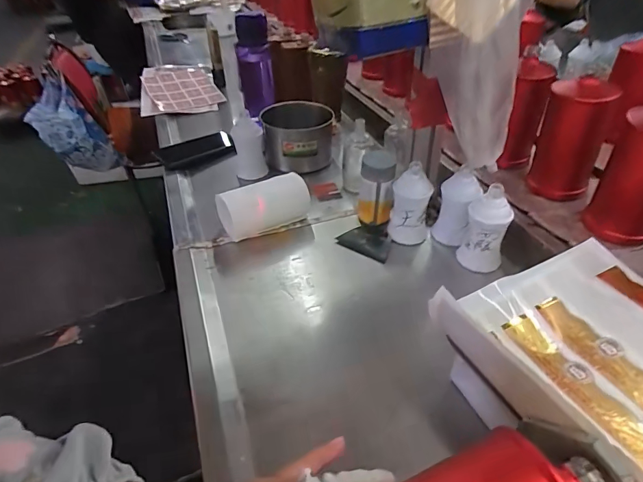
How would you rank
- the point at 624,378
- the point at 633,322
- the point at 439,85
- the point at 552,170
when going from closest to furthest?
the point at 624,378 < the point at 633,322 < the point at 439,85 < the point at 552,170

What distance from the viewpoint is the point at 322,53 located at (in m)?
0.883

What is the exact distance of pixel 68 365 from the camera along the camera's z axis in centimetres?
118.2

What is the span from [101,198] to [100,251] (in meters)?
0.371

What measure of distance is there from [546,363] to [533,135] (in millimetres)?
456

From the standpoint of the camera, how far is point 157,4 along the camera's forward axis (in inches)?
76.25

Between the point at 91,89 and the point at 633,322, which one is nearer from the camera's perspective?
the point at 633,322

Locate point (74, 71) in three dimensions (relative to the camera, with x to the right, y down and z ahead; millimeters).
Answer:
(-912, -627, 1520)

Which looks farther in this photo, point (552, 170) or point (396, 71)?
point (396, 71)

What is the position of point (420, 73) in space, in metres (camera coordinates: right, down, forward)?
(0.135, -0.228, 0.541)

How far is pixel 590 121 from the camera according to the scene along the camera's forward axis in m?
0.563

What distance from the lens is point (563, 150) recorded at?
0.601m

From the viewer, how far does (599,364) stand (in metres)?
0.370

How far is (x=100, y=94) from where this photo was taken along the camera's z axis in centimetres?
161.6

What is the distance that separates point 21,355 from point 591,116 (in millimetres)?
1467

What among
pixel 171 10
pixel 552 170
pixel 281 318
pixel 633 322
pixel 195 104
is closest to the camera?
pixel 633 322

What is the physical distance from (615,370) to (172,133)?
99.9 centimetres

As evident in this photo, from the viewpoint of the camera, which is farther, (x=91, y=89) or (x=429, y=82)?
(x=91, y=89)

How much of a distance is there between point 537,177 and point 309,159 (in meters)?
0.390

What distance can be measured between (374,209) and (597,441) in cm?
42.8

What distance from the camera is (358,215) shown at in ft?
2.134

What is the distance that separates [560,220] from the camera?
0.590m

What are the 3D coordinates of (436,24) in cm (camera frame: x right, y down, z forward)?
(12.8, -24.0, 44.0)
